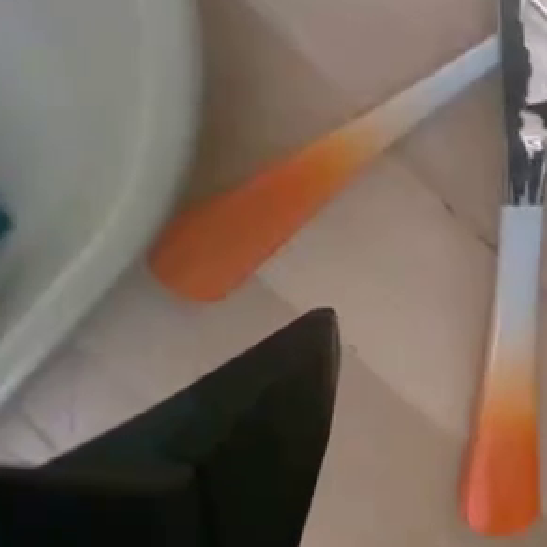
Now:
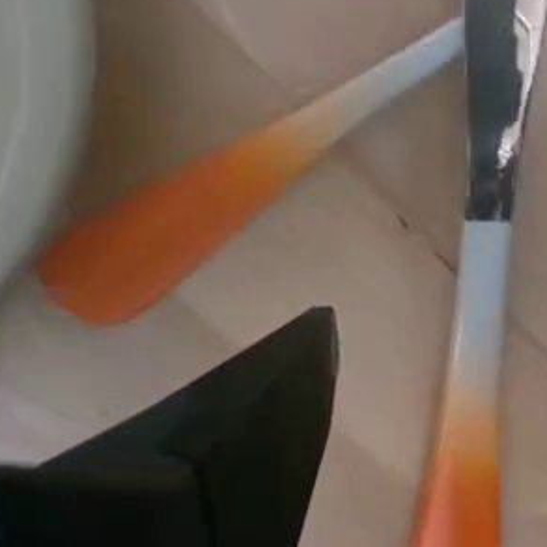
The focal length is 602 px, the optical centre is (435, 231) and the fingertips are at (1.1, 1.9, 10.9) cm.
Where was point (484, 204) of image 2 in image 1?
[517, 191]
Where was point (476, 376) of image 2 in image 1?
[515, 344]
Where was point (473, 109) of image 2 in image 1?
[509, 110]
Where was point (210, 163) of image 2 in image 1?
[286, 163]
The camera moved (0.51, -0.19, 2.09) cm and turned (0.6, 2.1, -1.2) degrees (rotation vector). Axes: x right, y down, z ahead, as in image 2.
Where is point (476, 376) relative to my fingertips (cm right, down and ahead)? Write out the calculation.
Match in image 1: (515, 344)
Lens distortion: small
With the camera's turn undone = (515, 344) rotated by (-0.6, -2.1, 1.2) degrees = (490, 351)
Shift in y = 351 − 376 = -25 px
Pixels from centre = 351 − 231 = 120 px
Depth = (focal length × move down − pixels from centre × move ahead) ÷ shift = (602 × (-0.19) − 120 × 2.09) ÷ (-25) = (-114.38 − 250.8) ÷ (-25) = -365.18 ÷ (-25) = 14.6 cm
Right of the camera = (x − centre x) × depth ÷ focal length = (476 − 435) × 14.6 ÷ 602 = 1.0 cm
Down from the camera = (y − centre y) × depth ÷ focal length = (376 − 231) × 14.6 ÷ 602 = 3.5 cm
Offset = (right, down, depth) − fingertips = (1.0, 3.5, 14.6) − (1.1, 1.9, 10.9) = (-0.1, 1.6, 3.7) cm
Would the fingertips close on that exact spot? no
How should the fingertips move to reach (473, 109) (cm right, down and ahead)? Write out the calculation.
Match in image 1: (509, 110)
Lens distortion: small
With the camera's turn undone = (509, 110) rotated by (-0.6, -2.1, 1.2) degrees = (489, 118)
Shift in x = 489 − 473 = 16 px
Pixels from centre = 489 − 435 = 54 px
Depth = (focal length × move right − pixels from centre × move ahead) ÷ shift = (602 × 0.51 − 54 × 2.09) ÷ 16 = (307.02 − 112.86) ÷ 16 = 194.16 ÷ 16 = 12.1 cm
Right of the camera = (x − centre x) × depth ÷ focal length = (473 − 435) × 12.1 ÷ 602 = 0.8 cm
Down from the camera = (y − centre y) × depth ÷ focal length = (109 − 231) × 12.1 ÷ 602 = -2.5 cm
Offset = (right, down, depth) − fingertips = (0.8, -2.5, 12.1) − (1.1, 1.9, 10.9) = (-0.3, -4.4, 1.2) cm
Would the fingertips close on that exact spot? no
